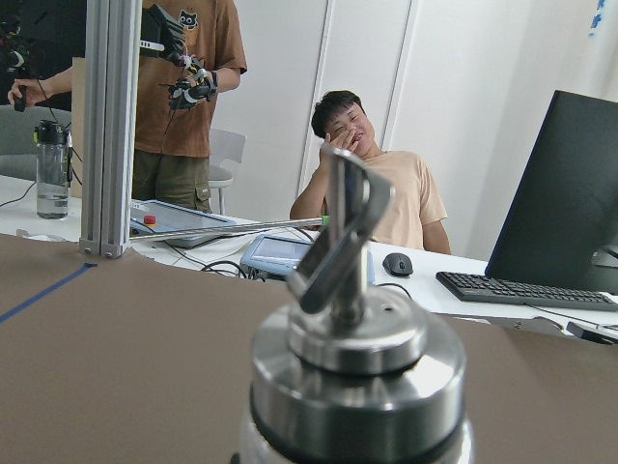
Is point (448, 265) more in the foreground than point (481, 305)? Answer: No.
Is point (77, 412) more in the foreground than point (160, 250)? Answer: Yes.
Is point (520, 313) more in the foreground than point (516, 443)? Answer: No.
What is the distance between the camera and point (235, 155)? No need to be exact. Answer: 90 inches.
